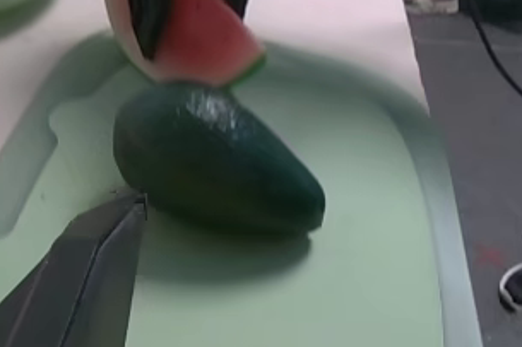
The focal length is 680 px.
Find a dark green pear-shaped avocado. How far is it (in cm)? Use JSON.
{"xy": [206, 159], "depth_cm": 25.8}
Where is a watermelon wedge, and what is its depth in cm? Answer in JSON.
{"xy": [206, 47], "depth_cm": 33.7}
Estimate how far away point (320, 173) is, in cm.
33.0
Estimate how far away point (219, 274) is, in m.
0.271
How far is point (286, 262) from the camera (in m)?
0.283
